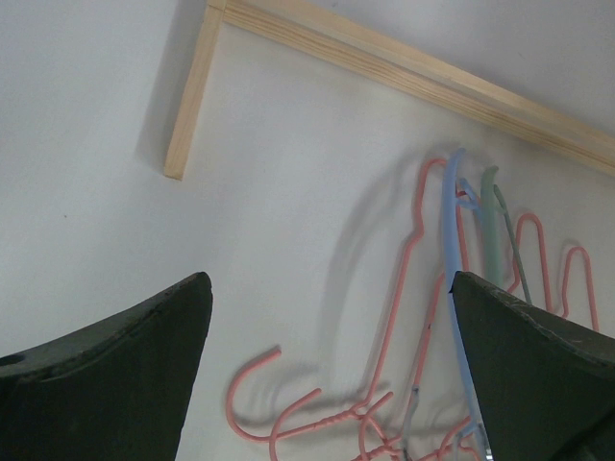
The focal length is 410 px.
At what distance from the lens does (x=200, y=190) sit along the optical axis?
0.302m

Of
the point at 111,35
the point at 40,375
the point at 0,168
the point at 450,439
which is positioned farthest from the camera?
the point at 450,439

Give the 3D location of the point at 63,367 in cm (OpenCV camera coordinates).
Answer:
(-4.2, 2.4, 7.3)

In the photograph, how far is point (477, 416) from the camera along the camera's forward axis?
0.345m

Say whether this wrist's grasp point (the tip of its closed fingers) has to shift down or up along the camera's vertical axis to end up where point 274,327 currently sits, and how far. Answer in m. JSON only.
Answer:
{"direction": "down", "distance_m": 0.052}

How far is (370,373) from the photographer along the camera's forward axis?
12.61 inches

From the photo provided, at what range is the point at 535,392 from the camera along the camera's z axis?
0.085 metres

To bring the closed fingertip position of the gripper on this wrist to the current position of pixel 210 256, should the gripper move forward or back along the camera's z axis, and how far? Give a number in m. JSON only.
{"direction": "forward", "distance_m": 0.147}

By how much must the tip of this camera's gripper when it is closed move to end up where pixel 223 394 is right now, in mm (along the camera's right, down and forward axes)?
(-66, 93, 134)

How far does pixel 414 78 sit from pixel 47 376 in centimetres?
35.8

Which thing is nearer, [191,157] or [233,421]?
[233,421]

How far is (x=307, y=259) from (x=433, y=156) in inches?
6.22

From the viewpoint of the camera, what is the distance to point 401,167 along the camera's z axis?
0.360 meters

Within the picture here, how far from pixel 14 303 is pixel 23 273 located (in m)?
0.018

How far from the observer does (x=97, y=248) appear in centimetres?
27.4

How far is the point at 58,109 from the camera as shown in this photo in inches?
11.06

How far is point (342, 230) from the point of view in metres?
0.332

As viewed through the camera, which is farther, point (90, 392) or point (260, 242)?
point (260, 242)

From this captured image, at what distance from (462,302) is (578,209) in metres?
0.384

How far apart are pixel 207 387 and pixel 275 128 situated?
196 millimetres

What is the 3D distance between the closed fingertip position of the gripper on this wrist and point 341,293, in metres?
0.178

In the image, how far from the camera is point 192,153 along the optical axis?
11.99 inches

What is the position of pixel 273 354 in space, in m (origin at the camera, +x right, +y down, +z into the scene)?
(-0.024, 0.089, 0.298)

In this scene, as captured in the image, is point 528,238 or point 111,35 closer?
point 111,35

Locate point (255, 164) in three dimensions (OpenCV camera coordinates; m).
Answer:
(-0.039, -0.050, 0.318)

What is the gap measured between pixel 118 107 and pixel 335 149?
0.532 feet

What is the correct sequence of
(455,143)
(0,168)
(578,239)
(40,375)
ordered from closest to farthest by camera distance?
(40,375)
(0,168)
(455,143)
(578,239)
